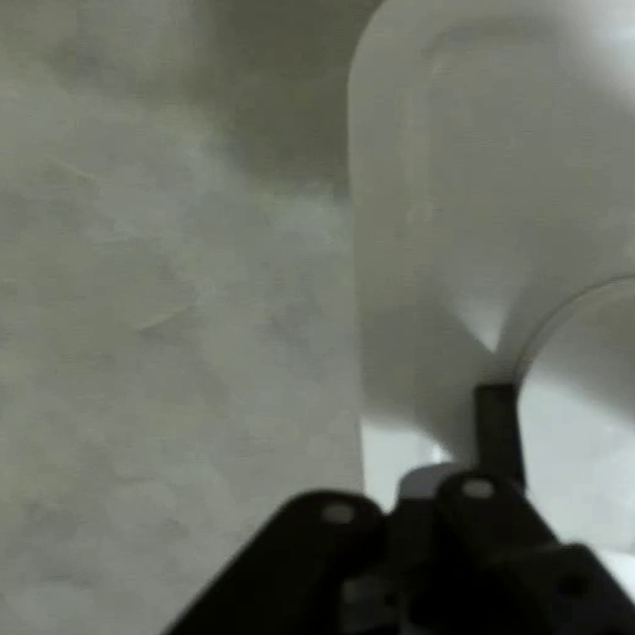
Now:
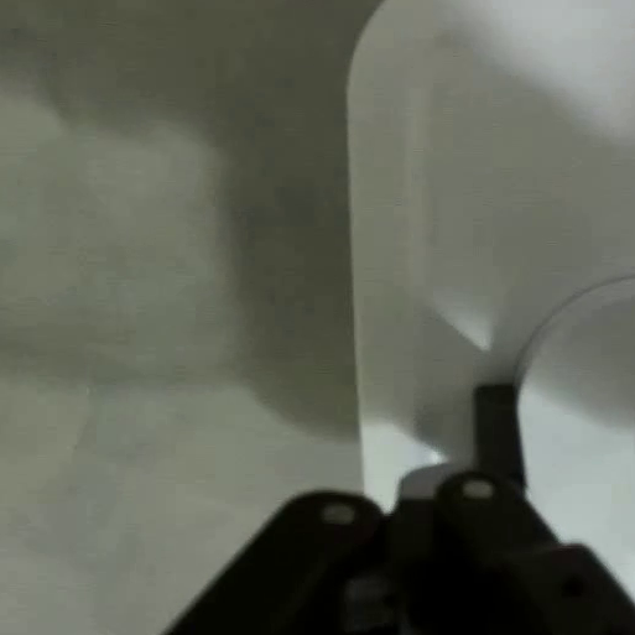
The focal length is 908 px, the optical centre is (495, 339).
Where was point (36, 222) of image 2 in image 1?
out of view
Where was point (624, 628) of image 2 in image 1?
on the gripper
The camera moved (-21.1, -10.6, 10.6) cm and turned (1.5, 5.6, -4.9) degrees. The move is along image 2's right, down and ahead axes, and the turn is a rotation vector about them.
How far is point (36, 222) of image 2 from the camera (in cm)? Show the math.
Match in image 1: out of view, so can't triangulate
Depth: about 24.5 cm
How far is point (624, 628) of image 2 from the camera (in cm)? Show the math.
Match in image 1: it moves with the camera, so can't triangulate
Depth: about 9.0 cm
